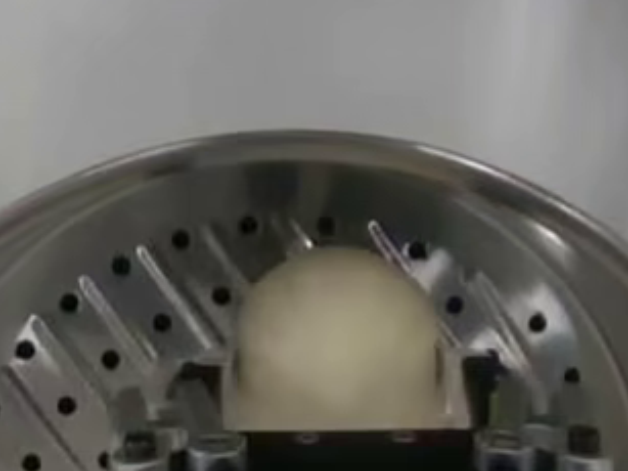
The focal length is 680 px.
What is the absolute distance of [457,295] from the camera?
25.5 cm

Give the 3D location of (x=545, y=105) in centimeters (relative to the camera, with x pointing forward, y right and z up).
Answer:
(40.7, 14.0, 7.9)

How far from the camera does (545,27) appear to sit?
0.403 m

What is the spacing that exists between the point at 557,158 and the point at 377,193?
210 millimetres

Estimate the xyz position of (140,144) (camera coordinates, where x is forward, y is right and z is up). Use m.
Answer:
(0.382, -0.099, 0.052)

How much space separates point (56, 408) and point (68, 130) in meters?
0.184

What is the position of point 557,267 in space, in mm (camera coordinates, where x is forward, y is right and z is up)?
(241, 87, -11)

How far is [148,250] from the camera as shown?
0.794 feet

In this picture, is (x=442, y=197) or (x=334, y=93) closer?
(x=442, y=197)

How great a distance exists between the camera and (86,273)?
24.1 centimetres

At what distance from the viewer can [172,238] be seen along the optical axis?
0.799 feet

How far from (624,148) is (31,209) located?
1.195 feet

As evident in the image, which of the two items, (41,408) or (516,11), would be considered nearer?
(41,408)

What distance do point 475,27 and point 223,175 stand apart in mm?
230

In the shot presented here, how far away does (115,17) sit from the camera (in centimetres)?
37.5

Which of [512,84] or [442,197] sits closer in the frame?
[442,197]

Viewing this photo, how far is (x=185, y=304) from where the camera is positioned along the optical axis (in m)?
0.246

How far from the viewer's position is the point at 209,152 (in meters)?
0.170

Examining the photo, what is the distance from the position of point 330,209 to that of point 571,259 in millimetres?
85

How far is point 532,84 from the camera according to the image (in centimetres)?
40.5
